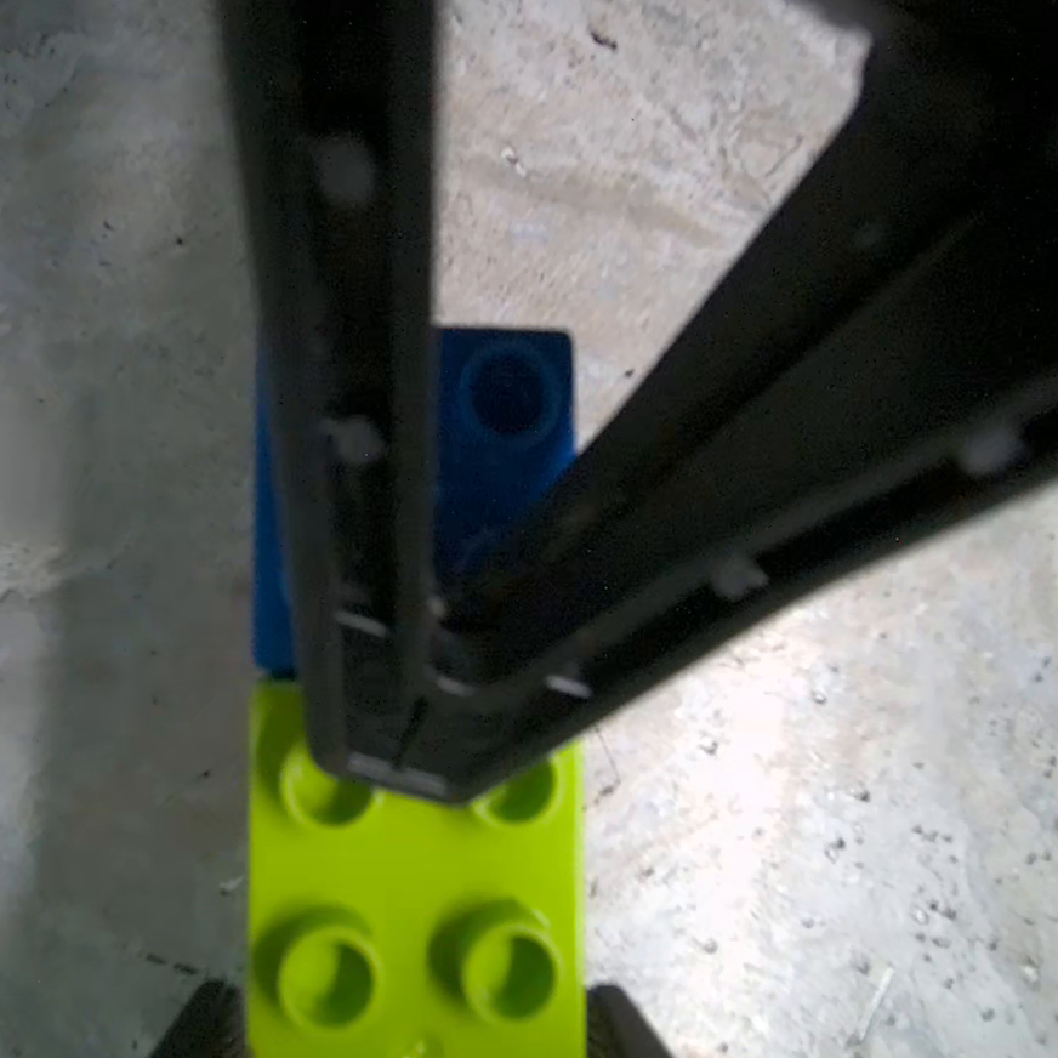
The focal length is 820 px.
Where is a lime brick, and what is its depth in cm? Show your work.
Location: (419, 1052)
Endpoints: (248, 967), (584, 967)
Size in the image = 584 - 248 = 336 px
True size ≈ 3.2 cm
Depth = focal length * true size / size in the image = 820 * 3.2 / 336 = 7.8 cm
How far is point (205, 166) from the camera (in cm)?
13.7
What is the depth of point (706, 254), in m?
0.144
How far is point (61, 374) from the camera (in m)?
0.132
